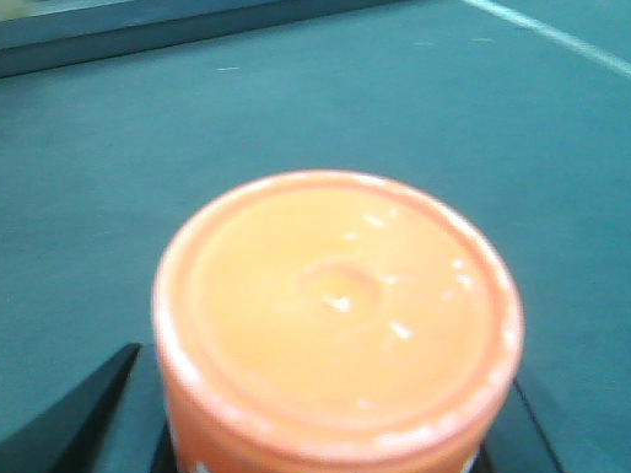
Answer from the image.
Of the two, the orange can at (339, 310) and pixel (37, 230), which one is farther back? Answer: pixel (37, 230)
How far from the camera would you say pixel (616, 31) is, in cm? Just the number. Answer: 99.7
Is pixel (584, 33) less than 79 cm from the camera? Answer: no
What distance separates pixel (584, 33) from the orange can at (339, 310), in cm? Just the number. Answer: 105.5
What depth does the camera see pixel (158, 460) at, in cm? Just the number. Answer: 12.1
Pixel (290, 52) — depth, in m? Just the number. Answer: 0.939
